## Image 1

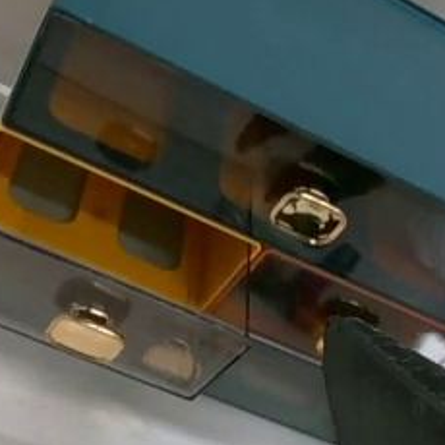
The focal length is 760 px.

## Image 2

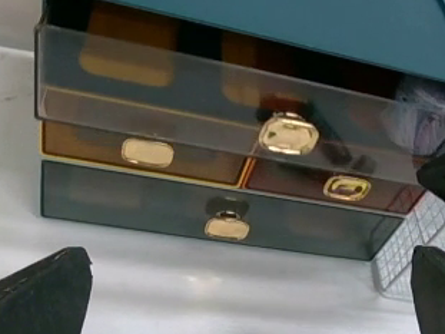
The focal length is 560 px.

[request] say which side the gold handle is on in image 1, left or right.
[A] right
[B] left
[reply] [B]
